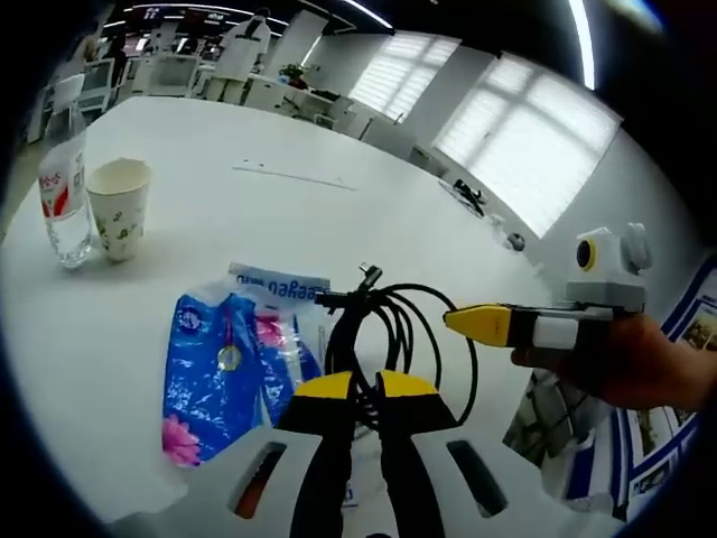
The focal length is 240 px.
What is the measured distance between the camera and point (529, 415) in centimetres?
109.4

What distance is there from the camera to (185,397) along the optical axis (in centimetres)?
10.4

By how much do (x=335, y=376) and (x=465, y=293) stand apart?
42.1cm

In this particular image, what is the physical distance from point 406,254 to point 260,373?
345 millimetres

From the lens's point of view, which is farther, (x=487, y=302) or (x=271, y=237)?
(x=487, y=302)

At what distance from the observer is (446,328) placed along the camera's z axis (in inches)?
13.31

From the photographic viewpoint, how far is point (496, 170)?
2.156m

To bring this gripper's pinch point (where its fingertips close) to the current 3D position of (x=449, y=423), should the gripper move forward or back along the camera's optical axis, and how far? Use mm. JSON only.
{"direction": "back", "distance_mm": 62}

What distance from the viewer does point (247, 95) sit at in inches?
80.29

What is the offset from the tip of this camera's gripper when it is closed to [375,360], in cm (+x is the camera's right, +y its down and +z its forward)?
(1.2, 4.7, 11.2)

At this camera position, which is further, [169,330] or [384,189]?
[384,189]

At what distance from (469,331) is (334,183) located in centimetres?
45.7

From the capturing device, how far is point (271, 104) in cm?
236.0

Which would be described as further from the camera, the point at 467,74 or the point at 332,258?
the point at 467,74

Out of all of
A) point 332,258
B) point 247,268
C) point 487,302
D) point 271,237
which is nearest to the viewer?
point 247,268

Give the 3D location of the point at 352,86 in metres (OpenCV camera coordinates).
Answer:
(-0.280, -3.485, 3.617)

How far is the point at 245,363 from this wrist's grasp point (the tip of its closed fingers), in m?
0.084

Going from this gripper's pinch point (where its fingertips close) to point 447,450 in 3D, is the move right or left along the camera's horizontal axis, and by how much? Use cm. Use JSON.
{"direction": "right", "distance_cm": 2.5}

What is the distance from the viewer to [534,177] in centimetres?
186.6

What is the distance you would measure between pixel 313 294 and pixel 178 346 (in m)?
0.137

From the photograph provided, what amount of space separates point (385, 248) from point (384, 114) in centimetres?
368.5

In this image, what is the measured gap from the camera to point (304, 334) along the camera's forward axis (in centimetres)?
20.2

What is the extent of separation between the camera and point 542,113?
5.320 ft

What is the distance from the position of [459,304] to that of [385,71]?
4410 millimetres

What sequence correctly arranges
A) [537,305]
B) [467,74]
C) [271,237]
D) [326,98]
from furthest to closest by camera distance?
1. [326,98]
2. [467,74]
3. [537,305]
4. [271,237]

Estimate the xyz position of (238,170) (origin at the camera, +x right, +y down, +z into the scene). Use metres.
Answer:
(-0.228, -0.170, 0.351)

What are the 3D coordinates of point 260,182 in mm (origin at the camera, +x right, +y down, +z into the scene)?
(-183, -146, 360)
